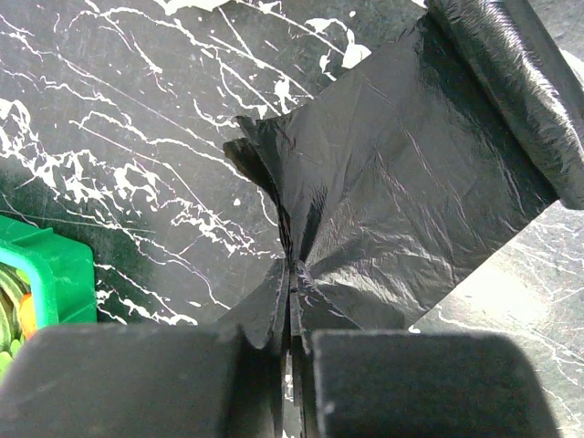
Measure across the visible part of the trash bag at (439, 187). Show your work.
Physical size ≈ 13.4 cm
Edge pixels: (363, 61), (484, 260)
Size in pixels = √((484 - 363)² + (260 - 61)²) = 233 px
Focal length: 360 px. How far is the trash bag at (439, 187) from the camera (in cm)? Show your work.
Depth = focal length × physical size / size in pixels = 360 × 13.4 / 233 = 20.7 cm
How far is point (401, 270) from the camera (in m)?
0.22
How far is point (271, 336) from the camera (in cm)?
7.1
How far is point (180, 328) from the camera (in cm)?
3.4
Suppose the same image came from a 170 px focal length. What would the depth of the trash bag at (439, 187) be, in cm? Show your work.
Depth = focal length × physical size / size in pixels = 170 × 13.4 / 233 = 9.8 cm
